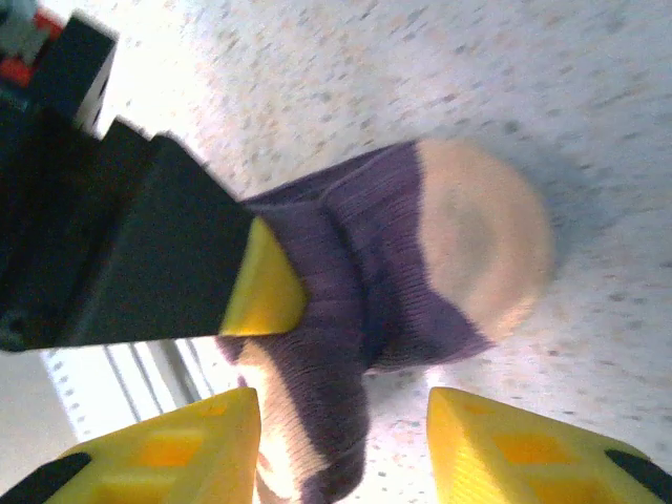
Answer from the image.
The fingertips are 75 mm off the table.
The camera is 148 mm above the table.
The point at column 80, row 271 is 95 mm above the table.
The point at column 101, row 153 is 84 mm above the table.
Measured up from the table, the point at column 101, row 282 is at 96 mm.
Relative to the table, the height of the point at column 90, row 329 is 101 mm.
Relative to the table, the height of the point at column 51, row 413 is 0 mm.
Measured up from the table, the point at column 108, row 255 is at 92 mm.
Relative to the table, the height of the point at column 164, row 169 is 75 mm.
